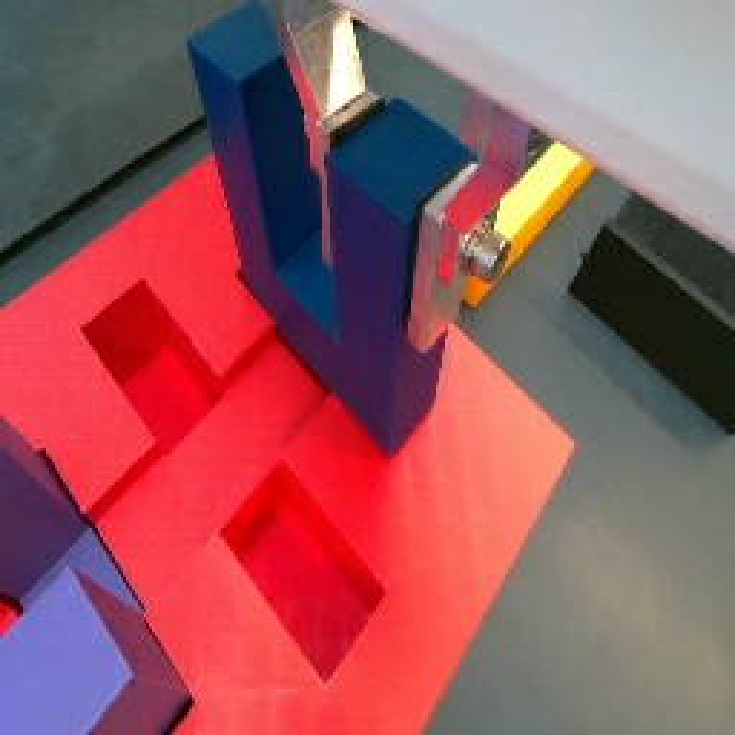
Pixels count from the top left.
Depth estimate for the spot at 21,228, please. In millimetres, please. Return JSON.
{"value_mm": 291}
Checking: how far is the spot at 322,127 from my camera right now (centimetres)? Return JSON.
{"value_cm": 12.4}
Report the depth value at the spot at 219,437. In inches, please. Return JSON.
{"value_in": 8.1}
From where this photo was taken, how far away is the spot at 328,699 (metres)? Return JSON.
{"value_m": 0.160}
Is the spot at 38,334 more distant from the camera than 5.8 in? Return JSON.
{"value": true}
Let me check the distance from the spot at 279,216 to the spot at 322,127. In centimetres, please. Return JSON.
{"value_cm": 6.3}
